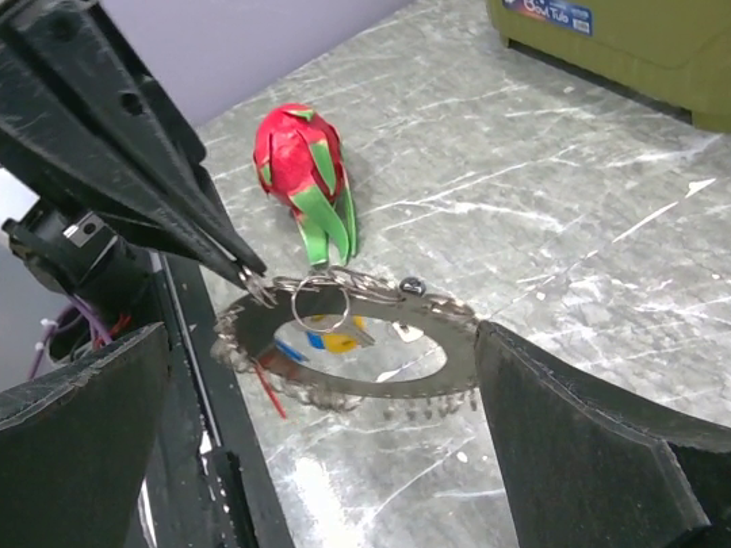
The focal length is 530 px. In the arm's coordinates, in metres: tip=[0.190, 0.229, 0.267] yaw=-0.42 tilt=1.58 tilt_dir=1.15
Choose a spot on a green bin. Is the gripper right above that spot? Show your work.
Green bin: pixel (661, 19)
Going straight down, the gripper lands at: (469, 545)
Gap right in the image ≈ 0.220 m
Gap up in the image ≈ 0.338 m
Image right, in the arm's axes = (cos(yaw), sin(yaw)) = (cos(-0.42), sin(-0.42)) = (0.913, -0.408)
Image up, in the arm's axes = (-sin(yaw), cos(yaw)) = (0.408, 0.913)
Move = gap right × image right + gap up × image up = 0.220 × (0.913, -0.408) + 0.338 × (0.408, 0.913) = (0.339, 0.219) m
Target = tip + move = (0.190, 0.229) + (0.339, 0.219) = (0.529, 0.448) m
Distance to move = √(0.339² + 0.219²) = 0.404 m
Lined up (within 0.02 m)? 0.404 ≥ 0.02, so no
